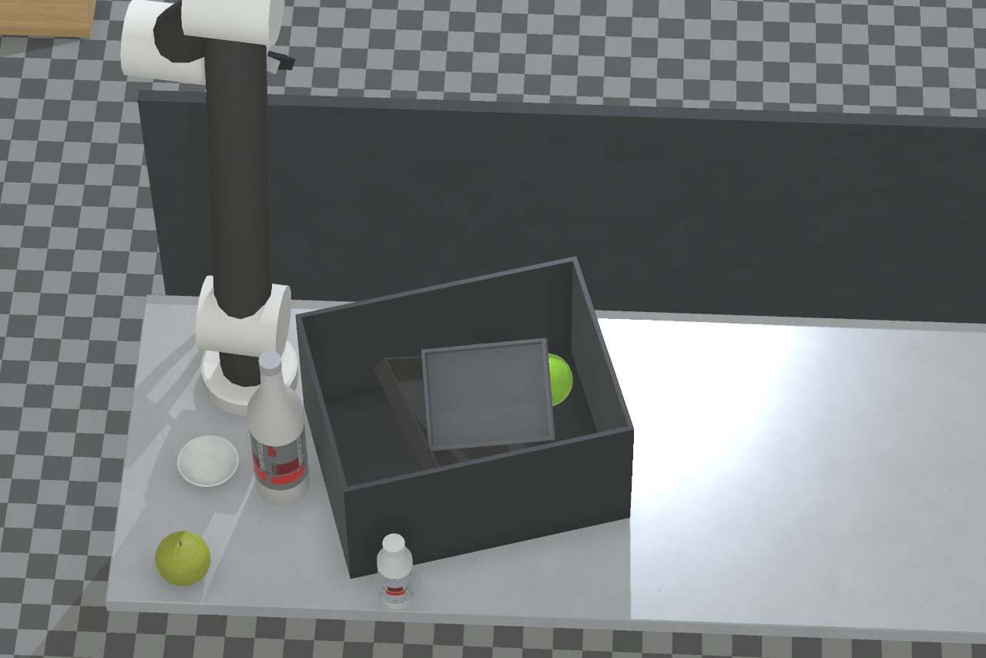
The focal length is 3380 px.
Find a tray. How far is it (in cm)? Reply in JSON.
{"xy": [487, 394], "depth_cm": 459.3}
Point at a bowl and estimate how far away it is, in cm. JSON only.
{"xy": [208, 461], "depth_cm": 476.8}
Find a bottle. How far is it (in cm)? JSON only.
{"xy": [277, 436], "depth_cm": 458.7}
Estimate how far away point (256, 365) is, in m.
4.767
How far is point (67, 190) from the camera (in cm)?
597.5
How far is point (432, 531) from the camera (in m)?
4.612
